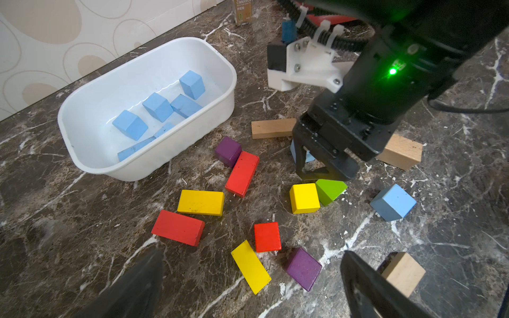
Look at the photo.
Operator: can u tell if the green LED at pixel <393, 71> is left or right of gripper
Reply in plain English.
Robot: That's right.
Operator: How much further along its pointing direction must the tool tip go to reach the level of the green LED at pixel <393, 71>? Reply in plain English.
Robot: The green LED at pixel <393, 71>: 68 mm.
